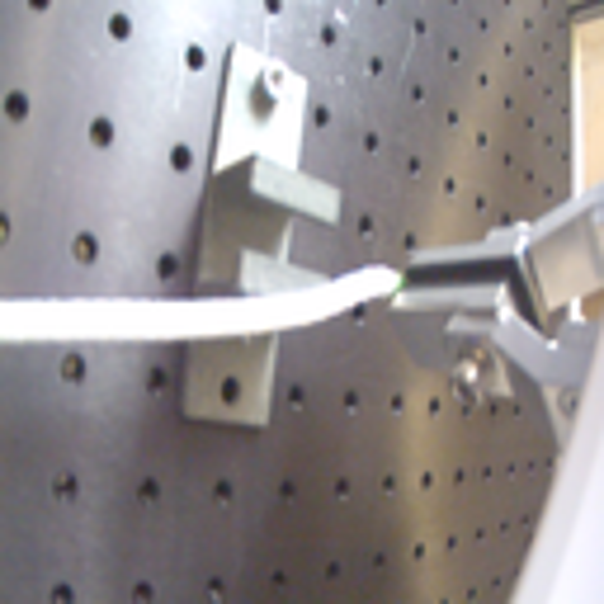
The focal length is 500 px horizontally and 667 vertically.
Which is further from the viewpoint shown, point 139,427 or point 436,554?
point 436,554

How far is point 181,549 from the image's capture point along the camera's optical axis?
14.4 cm

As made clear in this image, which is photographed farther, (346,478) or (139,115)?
(346,478)

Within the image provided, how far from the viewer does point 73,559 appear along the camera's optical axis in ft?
0.404

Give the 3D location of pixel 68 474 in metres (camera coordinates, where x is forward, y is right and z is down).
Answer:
(0.131, -0.070, 0.037)

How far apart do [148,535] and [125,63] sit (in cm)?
10.5

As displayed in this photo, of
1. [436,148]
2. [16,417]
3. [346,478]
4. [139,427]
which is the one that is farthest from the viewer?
[436,148]

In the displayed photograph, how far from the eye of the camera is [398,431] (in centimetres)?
20.0

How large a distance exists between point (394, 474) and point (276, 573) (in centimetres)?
5.9

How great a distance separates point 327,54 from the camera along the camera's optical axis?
175 millimetres

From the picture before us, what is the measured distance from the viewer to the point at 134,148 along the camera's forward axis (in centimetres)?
13.4

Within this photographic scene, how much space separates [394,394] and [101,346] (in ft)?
0.381

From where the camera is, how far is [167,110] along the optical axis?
0.457ft

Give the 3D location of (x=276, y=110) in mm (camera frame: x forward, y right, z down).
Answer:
(158, -10, -48)

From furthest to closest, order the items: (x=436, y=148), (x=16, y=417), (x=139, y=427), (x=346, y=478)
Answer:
(x=436, y=148)
(x=346, y=478)
(x=139, y=427)
(x=16, y=417)

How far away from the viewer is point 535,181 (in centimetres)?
27.1

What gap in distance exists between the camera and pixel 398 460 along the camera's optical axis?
0.200 meters

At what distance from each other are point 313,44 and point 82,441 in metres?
0.127

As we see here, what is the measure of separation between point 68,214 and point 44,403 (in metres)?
0.039

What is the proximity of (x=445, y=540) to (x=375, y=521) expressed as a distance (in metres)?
0.053

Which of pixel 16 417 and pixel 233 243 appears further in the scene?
pixel 233 243

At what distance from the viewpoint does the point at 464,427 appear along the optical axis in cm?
22.8

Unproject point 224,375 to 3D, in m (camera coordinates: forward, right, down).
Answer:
(0.148, -0.025, 0.016)
